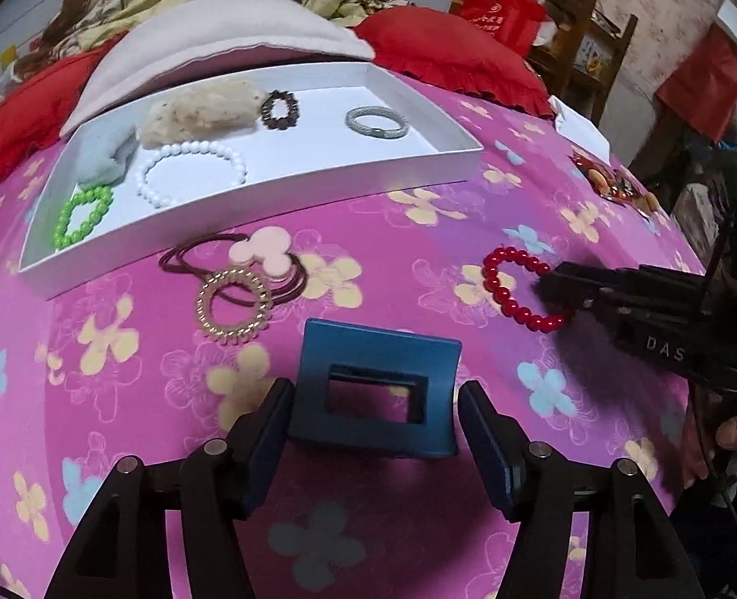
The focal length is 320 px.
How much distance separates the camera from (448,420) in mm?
112

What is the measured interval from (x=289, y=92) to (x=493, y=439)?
1.187 feet

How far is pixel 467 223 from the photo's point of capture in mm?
209

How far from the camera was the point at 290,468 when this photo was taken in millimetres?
115

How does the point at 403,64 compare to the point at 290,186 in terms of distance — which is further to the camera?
the point at 403,64

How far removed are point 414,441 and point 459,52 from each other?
0.508m

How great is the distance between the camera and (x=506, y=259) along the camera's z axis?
0.644 feet

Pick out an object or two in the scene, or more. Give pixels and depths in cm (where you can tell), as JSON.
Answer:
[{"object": "pink flower", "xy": [260, 259], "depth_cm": 16.3}, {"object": "gold ring bracelet", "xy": [233, 307]}, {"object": "white tray", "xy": [275, 189], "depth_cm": 16.8}, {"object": "red bracelet", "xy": [514, 293]}]

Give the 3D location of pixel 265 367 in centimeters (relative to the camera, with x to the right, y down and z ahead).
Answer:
(-4.6, 3.0, 13.7)

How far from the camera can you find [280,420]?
9.2cm

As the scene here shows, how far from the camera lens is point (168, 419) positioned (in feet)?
0.378

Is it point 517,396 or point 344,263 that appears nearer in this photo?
point 517,396

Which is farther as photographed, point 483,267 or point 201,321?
point 483,267

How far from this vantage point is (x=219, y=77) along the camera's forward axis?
0.798 ft

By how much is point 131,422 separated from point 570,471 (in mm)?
168

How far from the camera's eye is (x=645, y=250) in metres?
0.256

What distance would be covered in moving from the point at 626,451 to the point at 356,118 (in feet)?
1.128

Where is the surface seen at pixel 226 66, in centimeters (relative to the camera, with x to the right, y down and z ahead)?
(-18.4, -30.0, 30.0)
